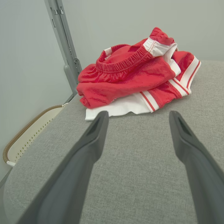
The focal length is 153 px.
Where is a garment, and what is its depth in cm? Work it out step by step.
Location: (136, 73)
Edges: (80, 102), (191, 53)
Apparent size = √((191 − 80)² + (102 − 53)²) = 121 px
Actual size ≈ 24.0 cm
Distance from the camera = focal length × actual size / apparent size = 153 × 24.0 / 121 = 30.3 cm
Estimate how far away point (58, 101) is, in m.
0.765
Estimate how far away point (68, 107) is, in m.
0.337
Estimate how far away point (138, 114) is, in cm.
27.6
